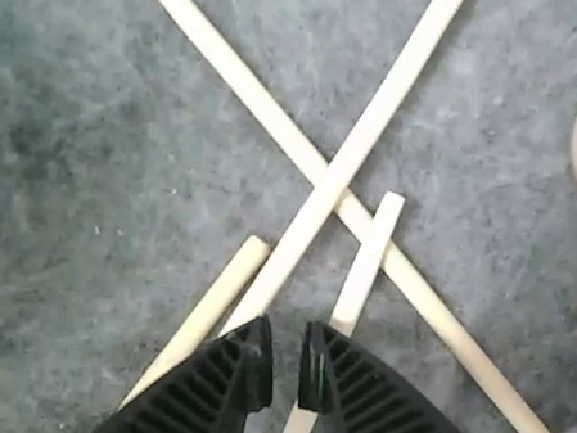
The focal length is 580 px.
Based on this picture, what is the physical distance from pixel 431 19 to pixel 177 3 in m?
0.056

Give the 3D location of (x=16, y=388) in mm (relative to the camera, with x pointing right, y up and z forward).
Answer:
(-61, -39, 133)

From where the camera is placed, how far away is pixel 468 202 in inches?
5.20

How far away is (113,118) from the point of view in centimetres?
13.1

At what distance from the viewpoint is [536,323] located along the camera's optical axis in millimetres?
133

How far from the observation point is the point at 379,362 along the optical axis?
109 millimetres

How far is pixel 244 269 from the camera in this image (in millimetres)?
130

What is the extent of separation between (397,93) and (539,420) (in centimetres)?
8.3

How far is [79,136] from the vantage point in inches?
5.18

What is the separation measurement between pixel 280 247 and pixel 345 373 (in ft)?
0.116

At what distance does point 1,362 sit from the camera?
13.3 cm

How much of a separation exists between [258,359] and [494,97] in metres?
0.079

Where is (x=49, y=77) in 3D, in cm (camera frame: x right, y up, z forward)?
(-5.2, 3.0, 13.1)

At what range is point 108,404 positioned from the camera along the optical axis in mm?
133

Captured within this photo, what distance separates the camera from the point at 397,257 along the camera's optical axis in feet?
0.428

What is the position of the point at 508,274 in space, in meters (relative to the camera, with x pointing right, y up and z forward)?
(0.051, -0.013, 0.132)

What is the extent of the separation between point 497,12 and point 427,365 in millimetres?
82
